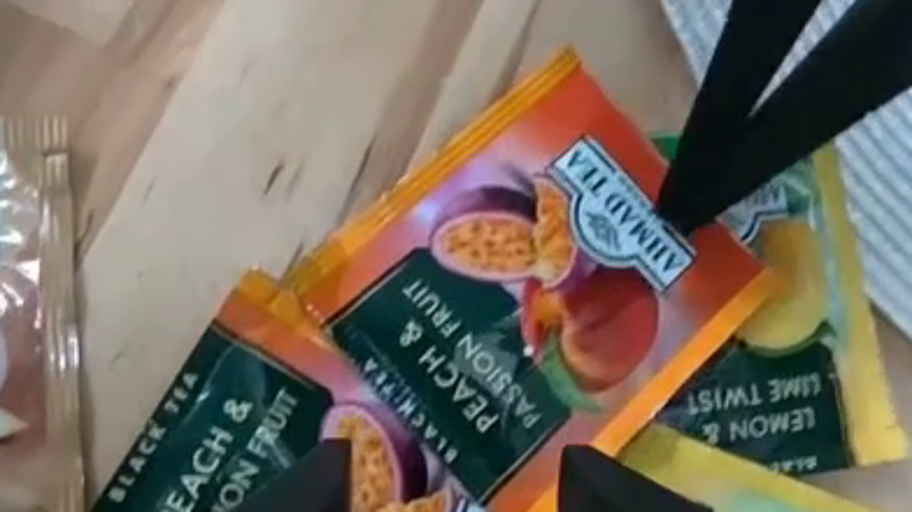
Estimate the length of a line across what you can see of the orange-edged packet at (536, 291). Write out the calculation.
Actual size ≈ 6.5 cm
Endpoints: (424, 165), (649, 417)
Size in the image = √((649 − 424)² + (417 − 165)²) = 338 px
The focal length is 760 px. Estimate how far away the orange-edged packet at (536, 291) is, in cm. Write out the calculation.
Depth = focal length × actual size / size in the image = 760 × 6.5 / 338 = 14.6 cm
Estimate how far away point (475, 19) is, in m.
0.155
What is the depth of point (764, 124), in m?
0.122
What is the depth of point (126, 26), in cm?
13.5
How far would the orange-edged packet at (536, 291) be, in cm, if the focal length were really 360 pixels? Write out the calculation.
Depth = focal length × actual size / size in the image = 360 × 6.5 / 338 = 6.9 cm
